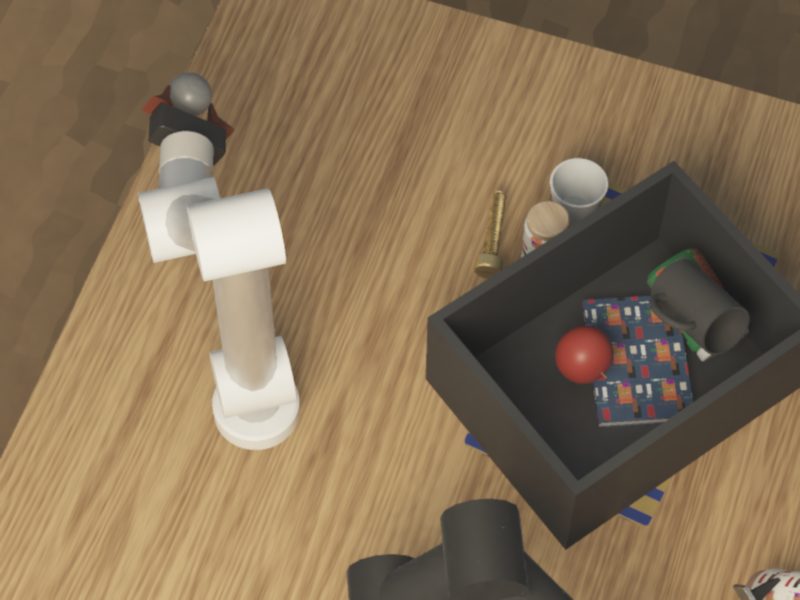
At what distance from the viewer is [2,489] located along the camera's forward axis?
2.71 m

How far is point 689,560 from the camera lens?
2.67m

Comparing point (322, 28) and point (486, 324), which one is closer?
point (486, 324)

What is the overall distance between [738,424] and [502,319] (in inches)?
13.17

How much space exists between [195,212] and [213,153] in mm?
319

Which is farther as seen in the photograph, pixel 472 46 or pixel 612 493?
pixel 472 46

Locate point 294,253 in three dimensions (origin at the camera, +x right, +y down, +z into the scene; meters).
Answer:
(-0.144, -0.064, 2.887)

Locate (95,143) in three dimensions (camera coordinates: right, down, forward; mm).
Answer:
(-576, -296, 3994)

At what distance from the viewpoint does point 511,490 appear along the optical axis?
271.6 centimetres

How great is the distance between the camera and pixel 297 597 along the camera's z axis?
264.3 centimetres

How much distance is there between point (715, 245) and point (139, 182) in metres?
0.80

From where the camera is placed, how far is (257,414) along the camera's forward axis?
270.2 centimetres

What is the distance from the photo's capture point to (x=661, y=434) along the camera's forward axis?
2566mm

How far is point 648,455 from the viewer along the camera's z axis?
2.59 metres

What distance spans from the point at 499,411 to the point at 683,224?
40.4 cm

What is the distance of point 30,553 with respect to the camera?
105.14 inches
